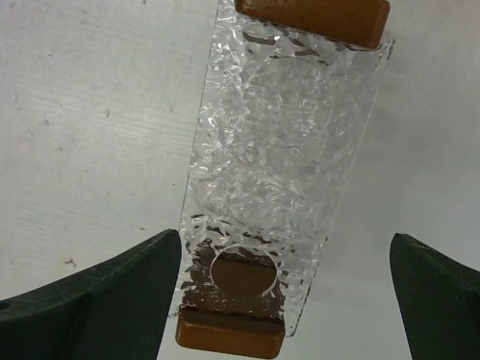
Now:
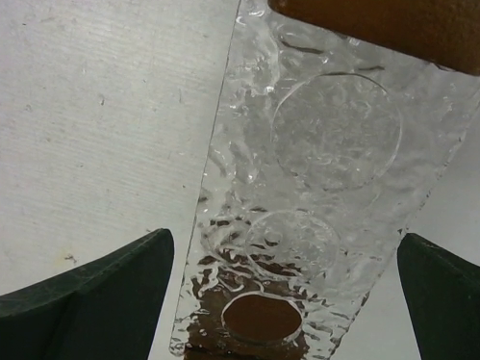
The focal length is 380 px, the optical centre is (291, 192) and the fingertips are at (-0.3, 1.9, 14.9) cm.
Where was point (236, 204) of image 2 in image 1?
[219, 163]
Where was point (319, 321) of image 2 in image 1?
[291, 269]
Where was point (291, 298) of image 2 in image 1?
[266, 249]
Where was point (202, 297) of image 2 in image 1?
[194, 253]
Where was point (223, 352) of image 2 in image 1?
[213, 310]
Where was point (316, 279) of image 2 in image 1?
[284, 230]
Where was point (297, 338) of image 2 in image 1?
[274, 288]
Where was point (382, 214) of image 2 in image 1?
[326, 167]
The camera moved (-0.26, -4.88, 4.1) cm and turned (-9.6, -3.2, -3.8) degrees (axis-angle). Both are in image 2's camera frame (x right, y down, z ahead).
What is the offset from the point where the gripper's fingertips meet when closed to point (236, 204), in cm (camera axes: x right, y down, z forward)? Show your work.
In image 1: (219, 163)
Lens distortion: small
Without the rotation = (219, 163) rotated by (9.6, 3.2, 3.8) degrees = (243, 94)
Parallax in y = 94 − 204 = -110 px
Pixels from centre = 94 − 192 = -98 px
Depth = (focal length × move down − pixels from centre × move ahead) / parallax = (380 × (-4.88) − (-98) × 4.1) / (-110) = (-1854.4 − (-401.8)) / (-110) = -1452.6 / (-110) = 13.2 cm
Right of the camera = (x − centre x) × depth / focal length = (236 − 291) × 13.2 / 380 = -1.9 cm
Down from the camera = (y − centre y) × depth / focal length = (204 − 192) × 13.2 / 380 = 0.4 cm
From the fingertips = (right, down, depth) − fingertips = (-1.9, 0.4, 13.2) − (-0.3, 1.9, 14.9) = (-1.6, -1.5, -1.7) cm
Between the fingers? no
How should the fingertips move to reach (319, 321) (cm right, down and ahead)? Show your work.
In image 1: (291, 269)
Lens distortion: small
Without the rotation = (291, 269) rotated by (9.6, 3.2, 3.8) degrees = (309, 205)
Parallax in y = 205 − 321 = -116 px
Pixels from centre = 205 − 192 = 13 px
Depth = (focal length × move down − pixels from centre × move ahead) / parallax = (380 × (-4.88) − 13 × 4.1) / (-116) = (-1854.4 − 53.3) / (-116) = -1907.7 / (-116) = 16.4 cm
Right of the camera = (x − centre x) × depth / focal length = (319 − 291) × 16.4 / 380 = 1.2 cm
Down from the camera = (y − centre y) × depth / focal length = (321 − 192) × 16.4 / 380 = 5.6 cm
From the fingertips = (right, down, depth) − fingertips = (1.2, 5.6, 16.4) − (-0.3, 1.9, 14.9) = (1.5, 3.7, 1.5) cm
Between the fingers? no
